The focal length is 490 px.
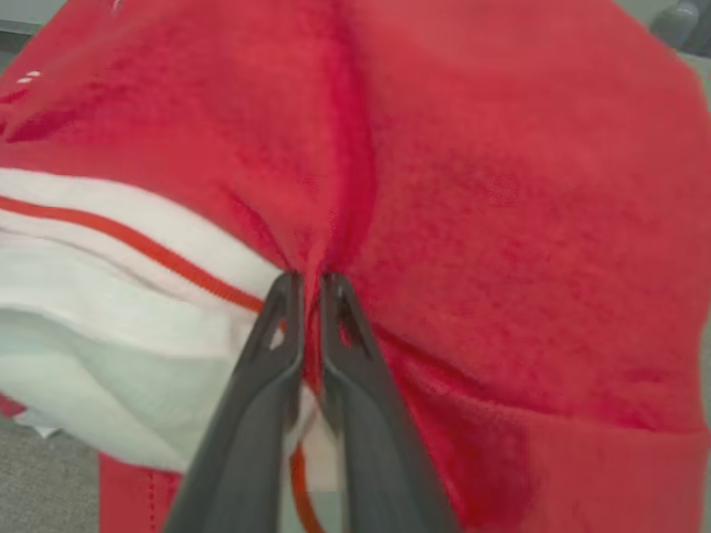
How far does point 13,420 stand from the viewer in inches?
5.73

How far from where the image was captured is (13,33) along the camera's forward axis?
64.5 centimetres

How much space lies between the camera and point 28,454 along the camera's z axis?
0.143 metres

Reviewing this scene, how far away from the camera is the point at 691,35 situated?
1.748 ft

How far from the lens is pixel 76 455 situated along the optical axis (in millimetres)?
143

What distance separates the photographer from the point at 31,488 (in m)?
0.138

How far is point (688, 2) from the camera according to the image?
50.7 cm

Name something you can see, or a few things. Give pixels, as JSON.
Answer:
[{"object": "red garment", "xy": [454, 168]}]
